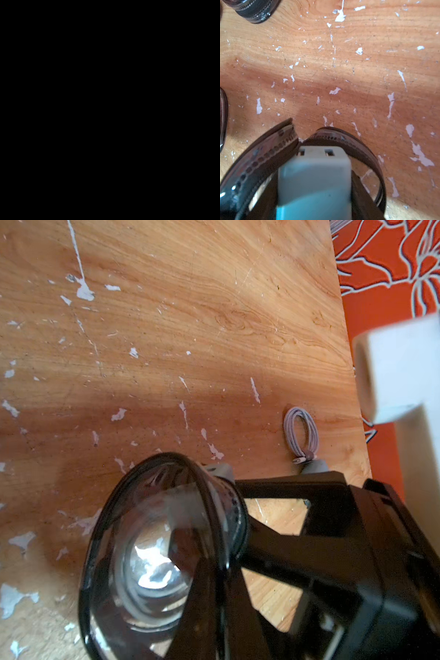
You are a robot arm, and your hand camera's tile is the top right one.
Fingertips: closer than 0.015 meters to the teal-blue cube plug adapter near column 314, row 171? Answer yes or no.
no
